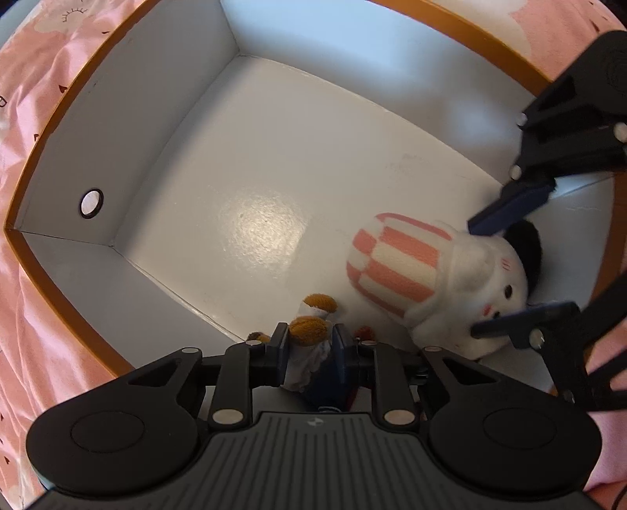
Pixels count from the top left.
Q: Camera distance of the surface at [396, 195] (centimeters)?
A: approx. 19.7 centimeters
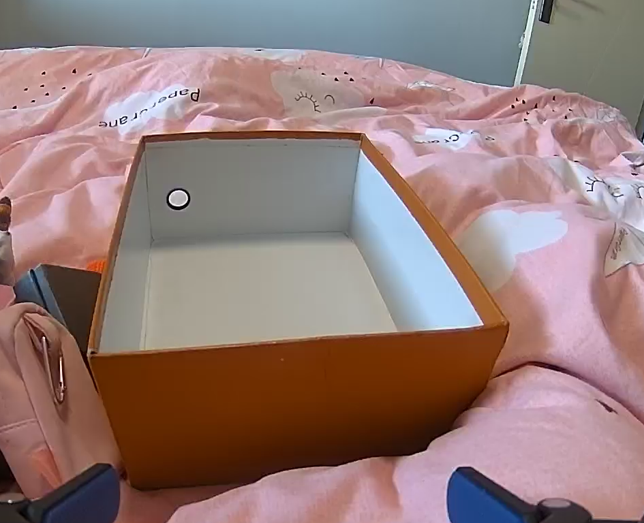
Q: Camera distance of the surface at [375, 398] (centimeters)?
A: approx. 26.1 centimeters
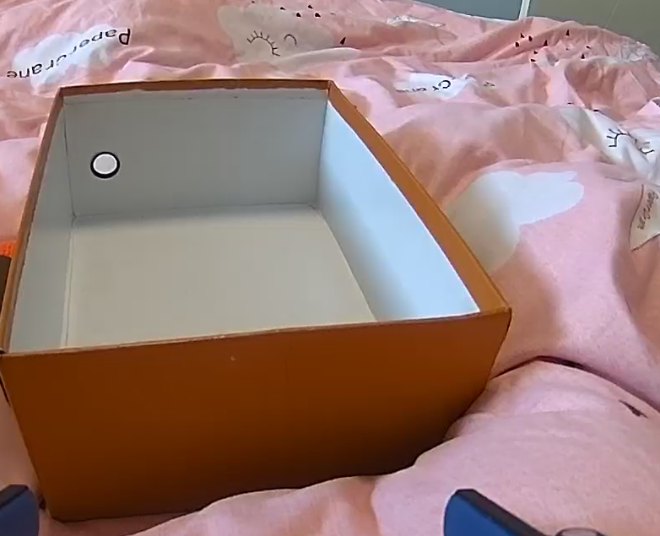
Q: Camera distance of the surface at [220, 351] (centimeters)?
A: approx. 23.3 centimeters
